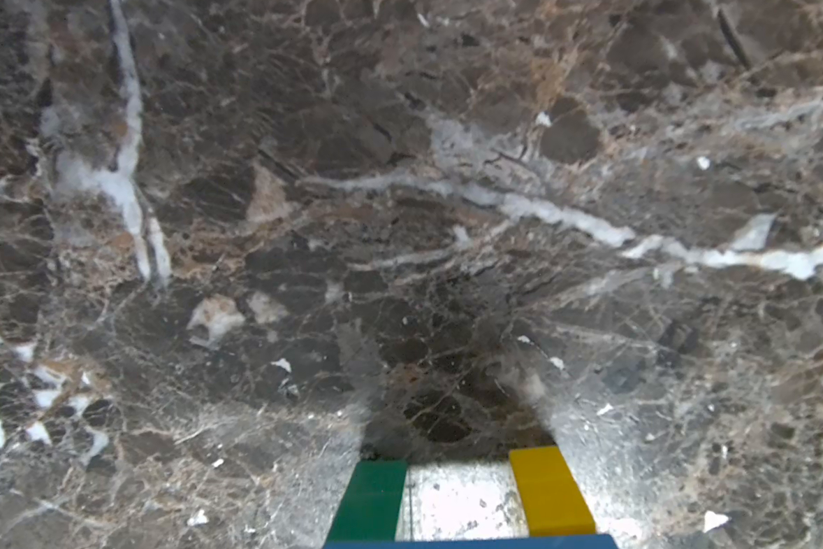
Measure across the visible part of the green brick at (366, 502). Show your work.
True size ≈ 1.6 cm
Edge pixels: (342, 498), (401, 508)
Apparent size = √((401 - 342)² + (508 - 498)²) = 60 px
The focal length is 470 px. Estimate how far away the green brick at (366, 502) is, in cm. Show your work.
Distance from the camera = focal length × true size / apparent size = 470 × 1.6 / 60 = 12.5 cm
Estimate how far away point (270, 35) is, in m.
0.125
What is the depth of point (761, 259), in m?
0.136
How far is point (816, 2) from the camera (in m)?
0.126
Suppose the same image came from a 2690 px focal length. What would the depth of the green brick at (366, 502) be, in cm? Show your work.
Distance from the camera = focal length × true size / apparent size = 2690 × 1.6 / 60 = 71.7 cm
